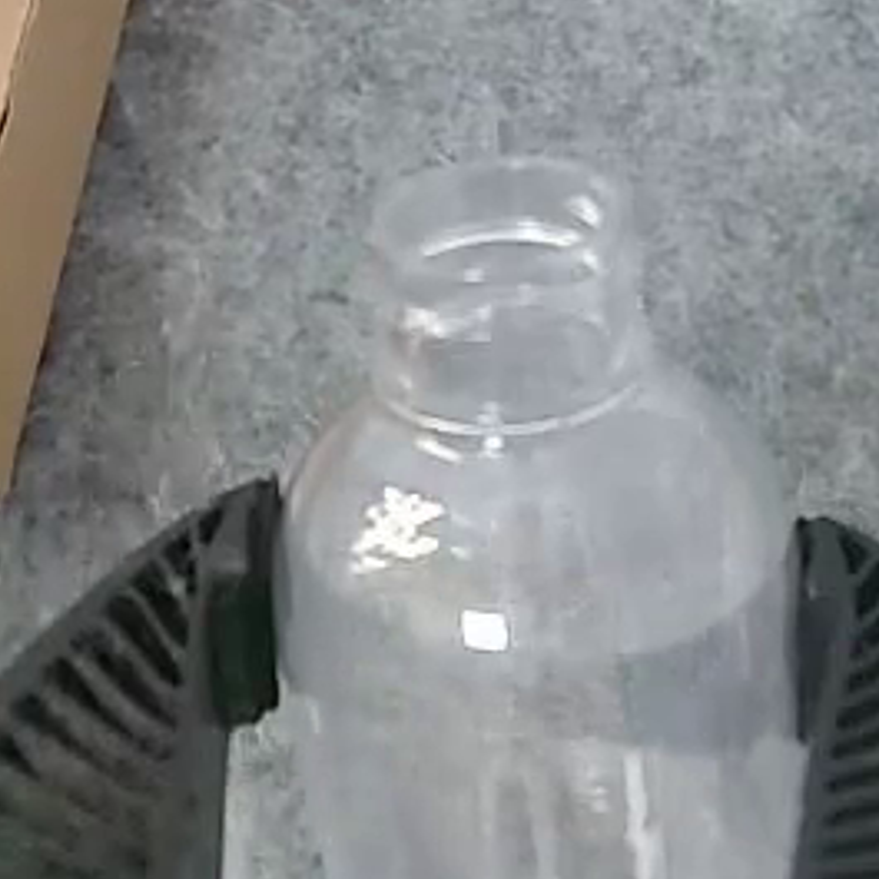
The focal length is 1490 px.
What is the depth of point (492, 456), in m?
0.132
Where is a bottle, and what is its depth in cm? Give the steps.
Pixel: (539, 592)
Edges: (283, 631), (787, 631)
Size in pixels = 787 - 283 = 504 px
Physical size ≈ 4.5 cm
Depth = focal length × physical size / size in pixels = 1490 × 4.5 / 504 = 13.3 cm
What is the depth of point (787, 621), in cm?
13.5
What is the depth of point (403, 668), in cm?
13.0
